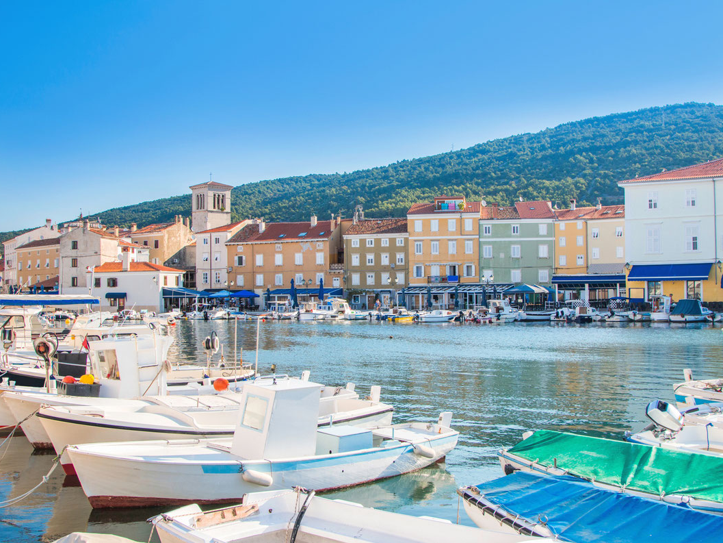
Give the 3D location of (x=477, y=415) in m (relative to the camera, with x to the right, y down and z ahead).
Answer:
(3.12, 3.86, 17.23)

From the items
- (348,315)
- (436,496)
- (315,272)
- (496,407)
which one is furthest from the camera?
(315,272)

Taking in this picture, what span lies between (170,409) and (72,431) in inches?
75.1

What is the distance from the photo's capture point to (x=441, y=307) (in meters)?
68.4

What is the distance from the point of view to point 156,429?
11.7 m

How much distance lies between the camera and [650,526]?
680cm

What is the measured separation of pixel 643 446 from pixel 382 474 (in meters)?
4.47

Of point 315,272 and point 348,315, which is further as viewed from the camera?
point 315,272

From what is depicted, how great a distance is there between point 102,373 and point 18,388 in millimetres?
2333

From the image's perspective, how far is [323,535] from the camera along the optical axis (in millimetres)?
6486

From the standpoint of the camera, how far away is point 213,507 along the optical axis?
9886mm

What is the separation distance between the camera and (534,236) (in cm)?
6735

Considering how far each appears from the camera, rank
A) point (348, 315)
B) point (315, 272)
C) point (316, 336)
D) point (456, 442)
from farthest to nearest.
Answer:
point (315, 272)
point (348, 315)
point (316, 336)
point (456, 442)

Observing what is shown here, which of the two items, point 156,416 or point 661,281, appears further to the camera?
point 661,281

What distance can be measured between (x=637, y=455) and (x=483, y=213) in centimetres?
6083

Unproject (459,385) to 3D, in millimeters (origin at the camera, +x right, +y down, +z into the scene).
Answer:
(3415, 3964, 22406)

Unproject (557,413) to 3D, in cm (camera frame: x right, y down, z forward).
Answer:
(525, 382, 1722)

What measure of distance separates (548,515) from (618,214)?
66.4m

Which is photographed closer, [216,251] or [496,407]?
[496,407]

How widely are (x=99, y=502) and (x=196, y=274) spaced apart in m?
71.2

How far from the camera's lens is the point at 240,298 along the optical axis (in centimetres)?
7601

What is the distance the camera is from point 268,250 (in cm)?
7530

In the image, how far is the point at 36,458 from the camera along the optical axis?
13.6 meters
